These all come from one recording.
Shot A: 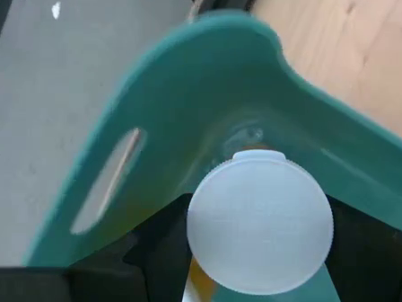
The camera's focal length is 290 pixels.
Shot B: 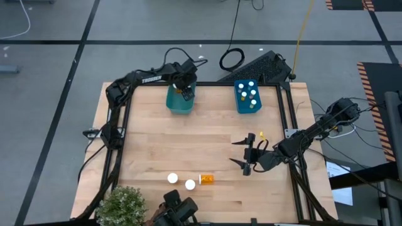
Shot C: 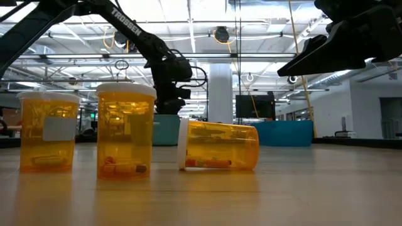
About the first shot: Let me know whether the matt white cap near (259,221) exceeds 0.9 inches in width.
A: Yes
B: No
A
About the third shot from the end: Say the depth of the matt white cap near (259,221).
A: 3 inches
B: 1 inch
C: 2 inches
A
